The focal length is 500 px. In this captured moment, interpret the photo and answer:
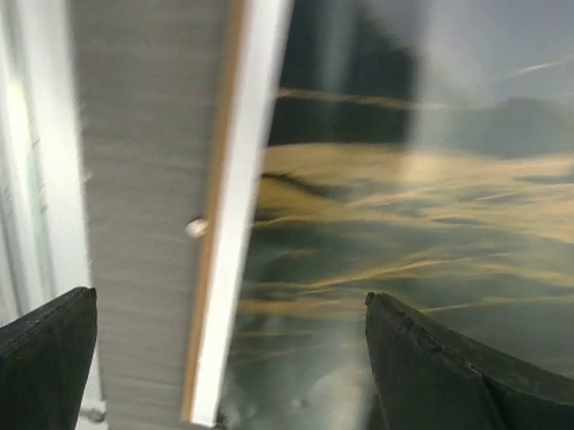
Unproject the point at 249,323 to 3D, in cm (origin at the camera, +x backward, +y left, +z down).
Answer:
(-24.2, 1.8, 5.3)

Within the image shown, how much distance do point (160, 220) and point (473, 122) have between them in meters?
0.133

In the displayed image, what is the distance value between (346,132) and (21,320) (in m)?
0.133

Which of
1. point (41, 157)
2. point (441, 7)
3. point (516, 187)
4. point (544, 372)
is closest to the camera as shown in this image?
point (544, 372)

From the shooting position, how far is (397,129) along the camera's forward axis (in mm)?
194

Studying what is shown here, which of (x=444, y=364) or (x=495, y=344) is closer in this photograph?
(x=444, y=364)

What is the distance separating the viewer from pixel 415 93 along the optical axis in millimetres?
187

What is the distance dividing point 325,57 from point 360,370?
150 millimetres

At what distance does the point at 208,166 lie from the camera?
20.7 centimetres

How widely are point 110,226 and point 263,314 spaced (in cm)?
8.3

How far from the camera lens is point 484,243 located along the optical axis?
212 mm

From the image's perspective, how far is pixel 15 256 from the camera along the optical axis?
280 mm

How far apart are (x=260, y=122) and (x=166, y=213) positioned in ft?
0.197

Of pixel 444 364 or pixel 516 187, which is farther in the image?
pixel 516 187

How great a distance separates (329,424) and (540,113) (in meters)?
0.183

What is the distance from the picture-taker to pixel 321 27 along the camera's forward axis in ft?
0.589

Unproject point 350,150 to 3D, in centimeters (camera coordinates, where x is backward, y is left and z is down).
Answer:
(-19.9, -2.4, -2.5)

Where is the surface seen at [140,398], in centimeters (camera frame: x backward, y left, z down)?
(-27.6, 8.4, 10.5)

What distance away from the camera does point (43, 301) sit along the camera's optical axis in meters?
0.280

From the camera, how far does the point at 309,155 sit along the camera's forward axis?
0.660 ft

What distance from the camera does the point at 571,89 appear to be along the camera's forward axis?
7.21 inches

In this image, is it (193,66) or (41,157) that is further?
(41,157)

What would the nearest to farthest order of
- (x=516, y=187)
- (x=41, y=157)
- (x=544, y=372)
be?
1. (x=544, y=372)
2. (x=516, y=187)
3. (x=41, y=157)
